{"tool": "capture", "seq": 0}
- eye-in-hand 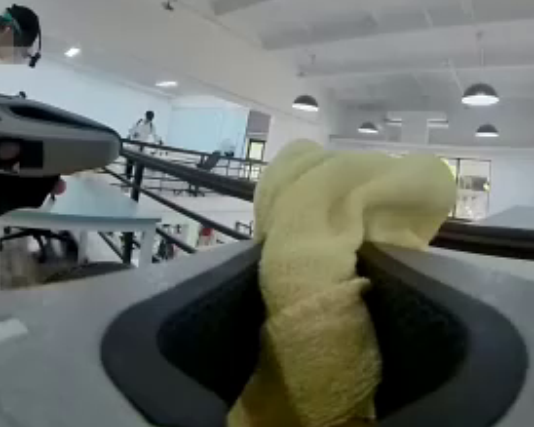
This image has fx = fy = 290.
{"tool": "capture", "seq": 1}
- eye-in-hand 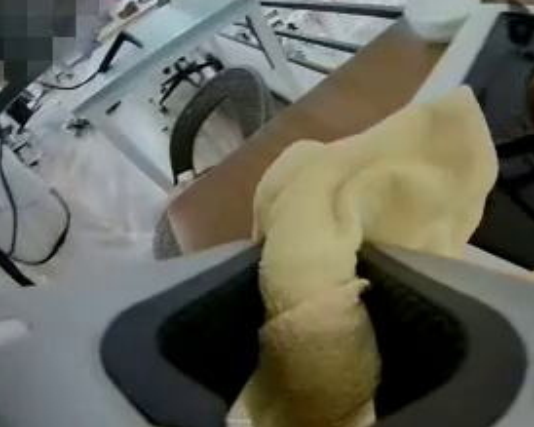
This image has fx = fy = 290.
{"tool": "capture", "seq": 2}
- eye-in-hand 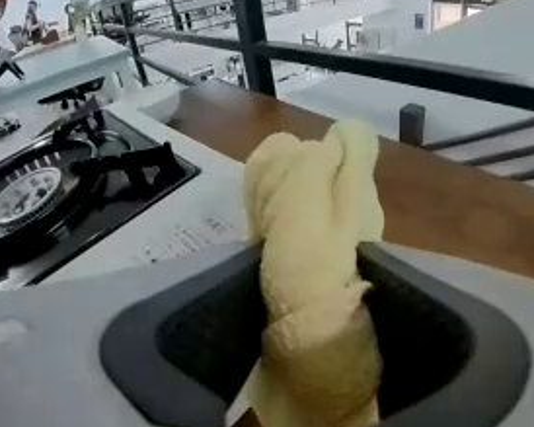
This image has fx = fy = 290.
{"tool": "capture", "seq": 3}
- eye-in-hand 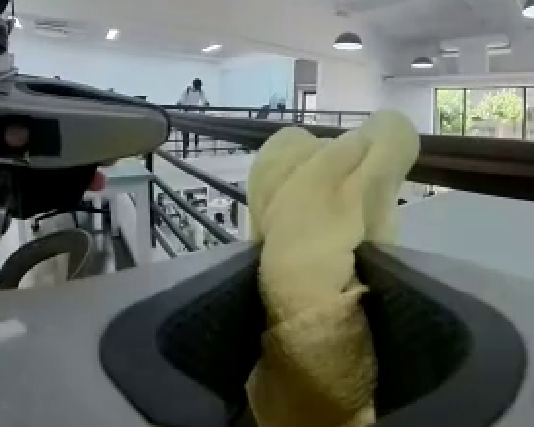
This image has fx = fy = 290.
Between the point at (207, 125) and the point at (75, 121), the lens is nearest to the point at (75, 121).
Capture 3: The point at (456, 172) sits 0.4 m from the camera.
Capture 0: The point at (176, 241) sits 1.7 m from the camera.
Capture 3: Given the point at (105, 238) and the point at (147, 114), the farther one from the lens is the point at (105, 238).
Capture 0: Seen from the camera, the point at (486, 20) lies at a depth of 2.8 m.
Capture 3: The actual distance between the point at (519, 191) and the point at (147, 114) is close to 0.4 m.
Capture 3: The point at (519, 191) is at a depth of 0.3 m.
